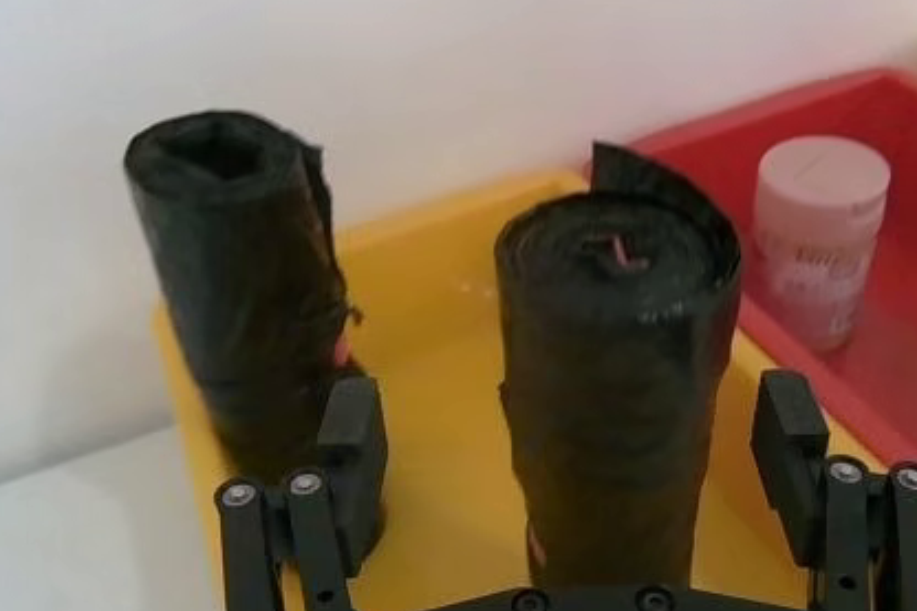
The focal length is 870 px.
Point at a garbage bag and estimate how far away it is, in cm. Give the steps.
Location: (622, 272)
Edge pixels: (505, 365), (726, 365)
Span in the image = 726 - 505 = 221 px
Physical span ≈ 4.6 cm
Distance from the camera = focal length · physical span / span in the image = 870 · 4.6 / 221 = 18.1 cm
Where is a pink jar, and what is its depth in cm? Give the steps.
Location: (823, 184)
Edge pixels: (755, 231), (873, 251)
Span in the image = √((873 - 755)² + (251 - 231)²) = 120 px
Physical span ≈ 4.7 cm
Distance from the camera = focal length · physical span / span in the image = 870 · 4.7 / 120 = 34.1 cm
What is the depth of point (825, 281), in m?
0.351
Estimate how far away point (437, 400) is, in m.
0.361
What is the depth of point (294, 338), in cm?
23.9
